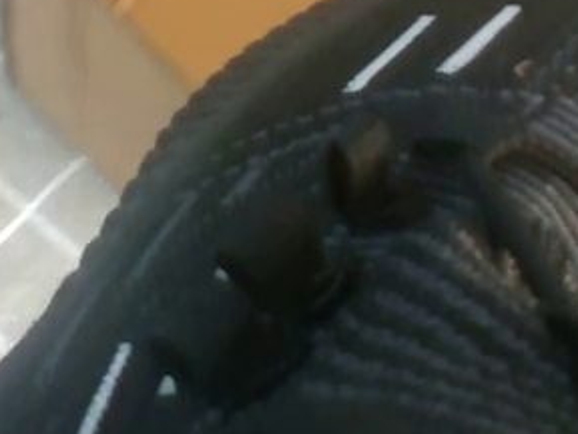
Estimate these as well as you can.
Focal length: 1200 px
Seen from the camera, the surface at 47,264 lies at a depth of 407 mm.
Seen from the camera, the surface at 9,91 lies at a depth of 424 mm.
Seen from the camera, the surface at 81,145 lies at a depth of 410 mm.
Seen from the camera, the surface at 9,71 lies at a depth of 410 mm.
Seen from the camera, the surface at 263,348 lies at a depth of 114 mm.
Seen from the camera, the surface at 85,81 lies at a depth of 350 mm.
